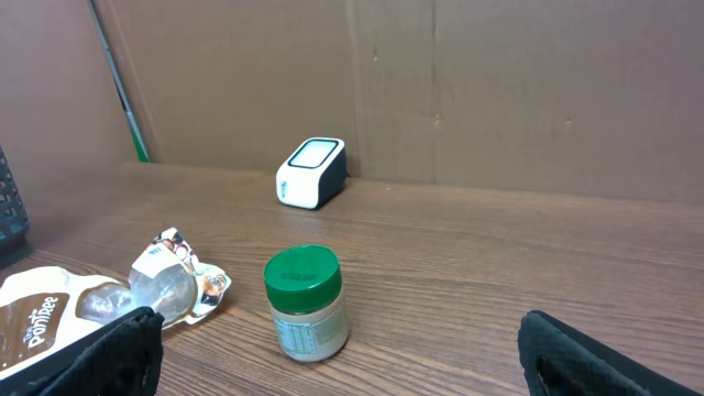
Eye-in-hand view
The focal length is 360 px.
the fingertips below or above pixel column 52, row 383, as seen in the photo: above
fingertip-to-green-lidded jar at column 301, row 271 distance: 8.5 inches
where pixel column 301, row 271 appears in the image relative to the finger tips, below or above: above
